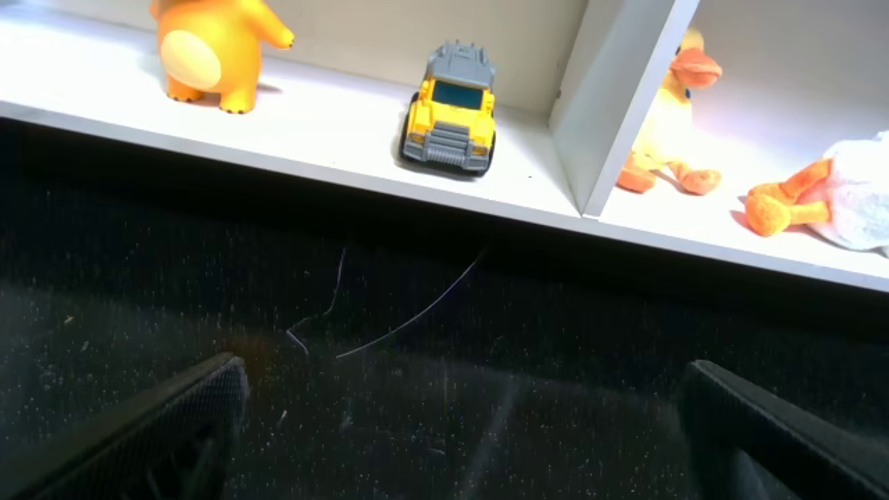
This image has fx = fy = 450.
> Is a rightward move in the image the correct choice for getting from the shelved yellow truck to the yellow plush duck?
yes
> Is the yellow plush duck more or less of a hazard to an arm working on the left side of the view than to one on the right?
less
